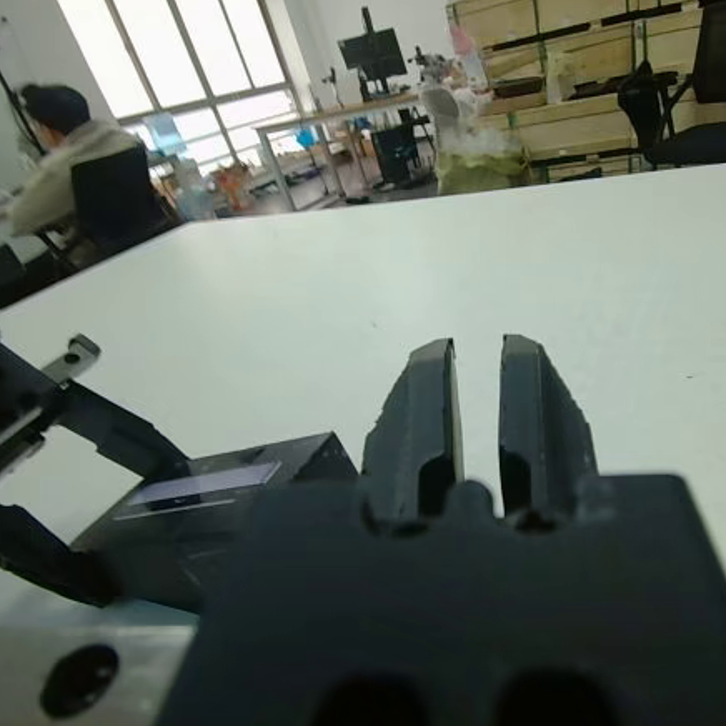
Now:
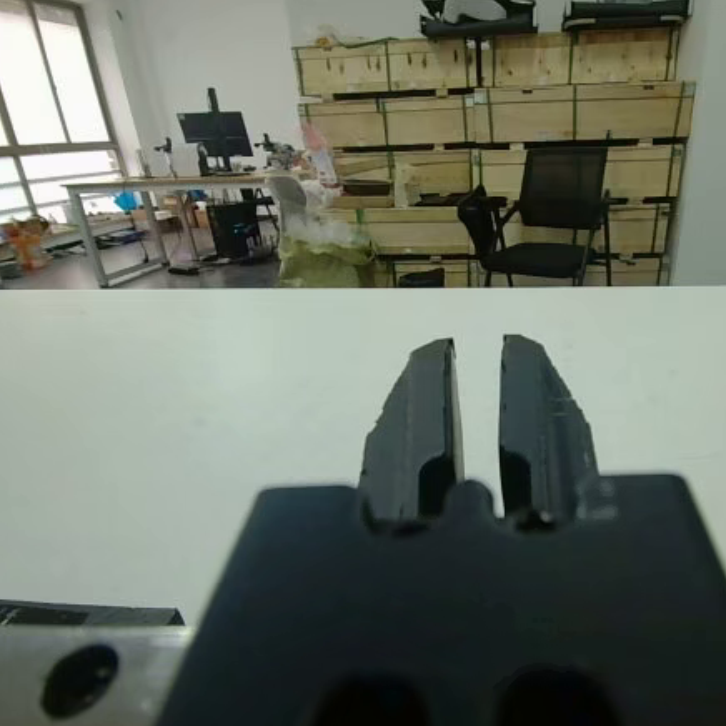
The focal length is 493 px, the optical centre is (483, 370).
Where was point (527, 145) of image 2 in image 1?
[703, 2]
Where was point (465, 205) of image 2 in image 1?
[626, 89]
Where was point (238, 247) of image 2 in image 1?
[401, 171]
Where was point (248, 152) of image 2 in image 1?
[403, 70]
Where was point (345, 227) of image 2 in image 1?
[497, 134]
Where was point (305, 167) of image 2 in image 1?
[456, 76]
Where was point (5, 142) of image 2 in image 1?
[204, 94]
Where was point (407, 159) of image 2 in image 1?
[560, 46]
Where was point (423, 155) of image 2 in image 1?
[578, 38]
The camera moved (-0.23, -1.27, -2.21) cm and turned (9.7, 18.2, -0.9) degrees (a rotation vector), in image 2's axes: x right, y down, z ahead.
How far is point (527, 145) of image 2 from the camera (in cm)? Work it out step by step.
In image 1: (703, 2)
Lens distortion: small
With the camera's turn undone = (703, 2) rotated by (-9.7, -18.2, 0.9) degrees = (525, 142)
Parallax in y = 142 − 145 = -3 px, too small to triangulate
Estimated depth ≈ 270.4 cm
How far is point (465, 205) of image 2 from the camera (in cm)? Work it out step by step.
In image 1: (626, 89)
Lens distortion: small
With the camera's turn undone = (626, 89) rotated by (-9.7, -18.2, 0.9) degrees = (464, 200)
Parallax in y = 200 − 205 = -5 px, too small to triangulate
Estimated depth ≈ 240.0 cm
